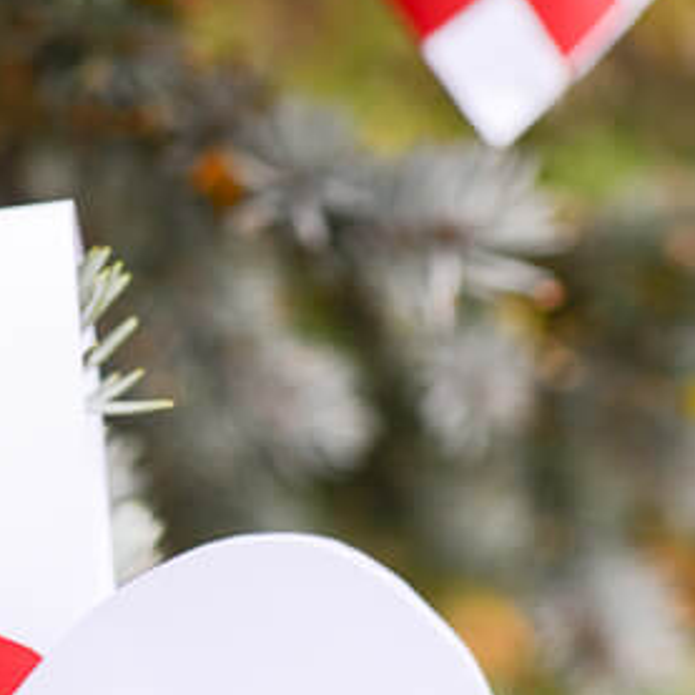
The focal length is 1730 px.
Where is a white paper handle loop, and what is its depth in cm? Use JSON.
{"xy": [28, 425], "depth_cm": 20.5}
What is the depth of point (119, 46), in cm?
36.3
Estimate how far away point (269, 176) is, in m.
0.346
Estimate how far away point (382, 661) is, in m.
0.211
